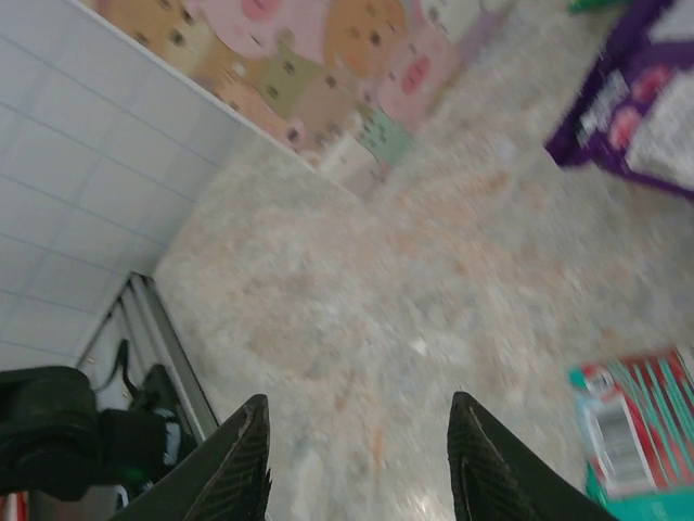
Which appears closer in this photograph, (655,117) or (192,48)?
(655,117)

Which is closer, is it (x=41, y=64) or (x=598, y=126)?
(x=598, y=126)

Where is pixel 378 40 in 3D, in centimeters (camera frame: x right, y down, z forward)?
(1.9, -14.8, 28.3)

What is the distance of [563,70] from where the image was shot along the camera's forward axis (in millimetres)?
274

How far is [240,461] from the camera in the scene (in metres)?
0.07

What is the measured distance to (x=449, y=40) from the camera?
0.31 meters

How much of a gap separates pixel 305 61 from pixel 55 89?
40.4cm

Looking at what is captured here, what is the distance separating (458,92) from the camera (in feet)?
1.08

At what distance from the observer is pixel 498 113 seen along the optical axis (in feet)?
0.97

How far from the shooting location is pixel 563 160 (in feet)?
0.72

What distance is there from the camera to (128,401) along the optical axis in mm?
490

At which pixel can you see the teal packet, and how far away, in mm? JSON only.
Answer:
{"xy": [640, 434], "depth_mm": 163}

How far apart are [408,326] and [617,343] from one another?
0.12 m

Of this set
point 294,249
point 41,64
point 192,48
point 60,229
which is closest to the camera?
point 192,48

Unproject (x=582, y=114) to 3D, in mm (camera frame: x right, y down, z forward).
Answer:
(119, -75, 216)

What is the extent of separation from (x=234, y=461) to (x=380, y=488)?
211mm

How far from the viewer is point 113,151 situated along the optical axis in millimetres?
556

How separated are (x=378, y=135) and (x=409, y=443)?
21.7 centimetres
